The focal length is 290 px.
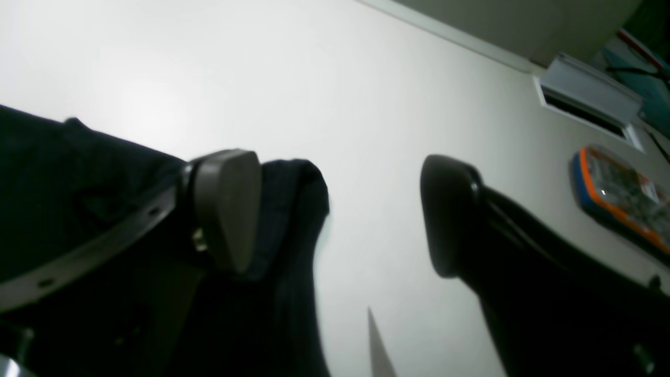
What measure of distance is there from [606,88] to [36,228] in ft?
2.617

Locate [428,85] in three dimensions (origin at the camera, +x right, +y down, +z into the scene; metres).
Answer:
(0.135, -0.151, 0.417)

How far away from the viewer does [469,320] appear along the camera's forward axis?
0.253 meters

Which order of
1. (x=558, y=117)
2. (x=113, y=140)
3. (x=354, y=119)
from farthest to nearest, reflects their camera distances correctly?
(x=558, y=117)
(x=354, y=119)
(x=113, y=140)

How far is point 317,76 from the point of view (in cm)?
35.4

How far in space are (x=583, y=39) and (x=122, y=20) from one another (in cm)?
73.9

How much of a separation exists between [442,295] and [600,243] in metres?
0.260

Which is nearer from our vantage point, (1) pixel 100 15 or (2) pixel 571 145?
(1) pixel 100 15

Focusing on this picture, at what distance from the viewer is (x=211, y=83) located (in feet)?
0.985

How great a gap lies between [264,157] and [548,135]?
439mm

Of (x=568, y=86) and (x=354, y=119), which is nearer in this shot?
(x=354, y=119)

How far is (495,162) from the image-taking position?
372mm

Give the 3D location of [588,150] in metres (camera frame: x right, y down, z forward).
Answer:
(0.359, -0.055, 0.404)

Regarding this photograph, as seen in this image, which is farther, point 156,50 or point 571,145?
point 571,145

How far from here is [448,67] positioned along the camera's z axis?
18.02 inches

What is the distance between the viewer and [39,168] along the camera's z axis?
0.682 ft

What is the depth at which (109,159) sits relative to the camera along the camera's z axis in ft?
0.746

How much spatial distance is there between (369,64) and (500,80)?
248 millimetres

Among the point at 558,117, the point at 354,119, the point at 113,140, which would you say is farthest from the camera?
the point at 558,117

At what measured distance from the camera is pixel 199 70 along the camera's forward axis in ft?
0.997

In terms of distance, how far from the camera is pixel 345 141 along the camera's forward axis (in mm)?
315

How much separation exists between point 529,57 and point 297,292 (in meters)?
0.641

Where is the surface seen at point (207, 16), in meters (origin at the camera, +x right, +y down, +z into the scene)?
(-0.158, -0.212, 0.350)
